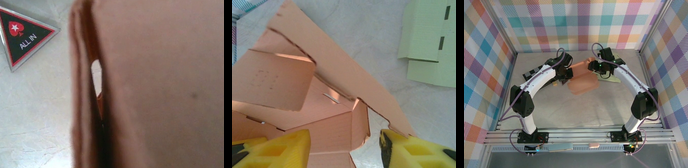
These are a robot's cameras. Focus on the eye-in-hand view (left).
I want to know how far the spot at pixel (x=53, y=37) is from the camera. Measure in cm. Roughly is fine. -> The depth is 22 centimeters.
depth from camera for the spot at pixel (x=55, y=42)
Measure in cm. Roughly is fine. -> I'd say 23 centimeters.
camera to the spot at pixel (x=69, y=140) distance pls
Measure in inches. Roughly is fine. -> Somewhere near 9 inches.
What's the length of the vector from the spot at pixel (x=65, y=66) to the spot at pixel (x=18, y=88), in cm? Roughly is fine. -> Somewhere around 6 centimeters.
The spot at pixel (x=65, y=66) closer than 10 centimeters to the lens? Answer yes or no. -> No
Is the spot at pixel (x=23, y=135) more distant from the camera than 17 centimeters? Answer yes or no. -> Yes
